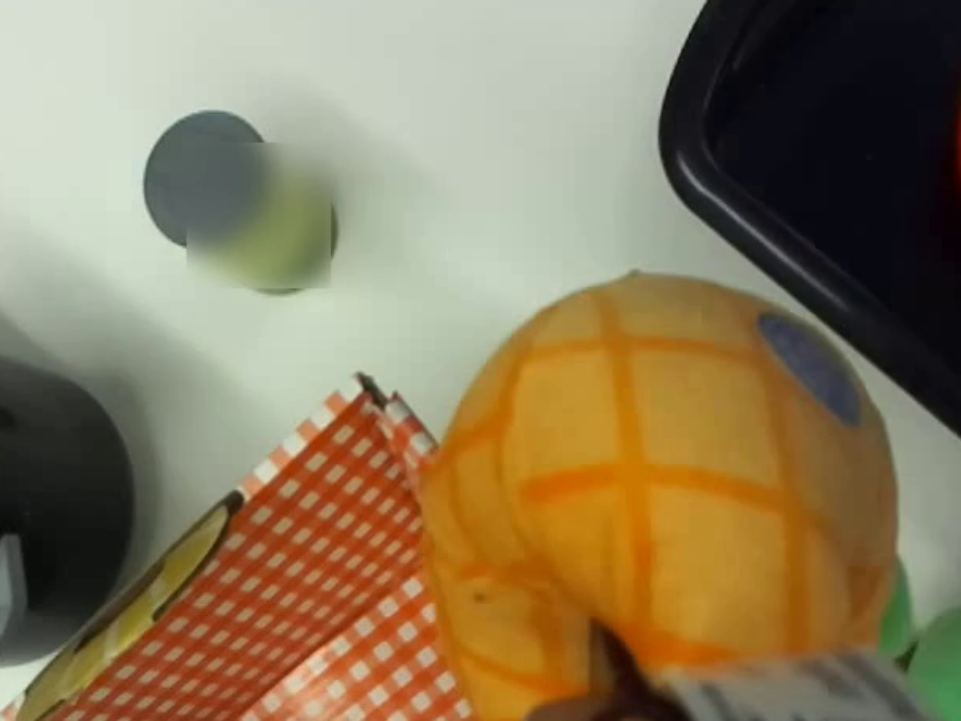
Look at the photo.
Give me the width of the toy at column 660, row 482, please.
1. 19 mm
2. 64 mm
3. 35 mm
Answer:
2
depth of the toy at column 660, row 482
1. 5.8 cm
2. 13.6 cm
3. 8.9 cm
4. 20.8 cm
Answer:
2
